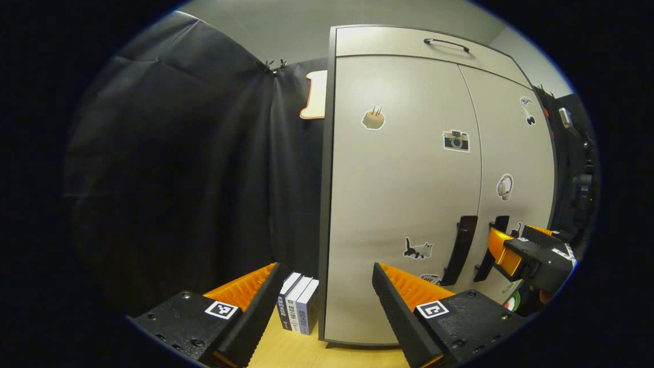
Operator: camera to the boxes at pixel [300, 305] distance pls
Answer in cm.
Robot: I'd say 42.2 cm.
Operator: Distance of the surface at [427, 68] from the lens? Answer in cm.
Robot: Roughly 23.9 cm from the viewpoint.
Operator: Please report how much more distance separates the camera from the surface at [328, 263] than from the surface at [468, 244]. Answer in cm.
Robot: 10.5 cm behind.
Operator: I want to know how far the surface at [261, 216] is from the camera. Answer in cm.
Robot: Roughly 78.6 cm from the viewpoint.
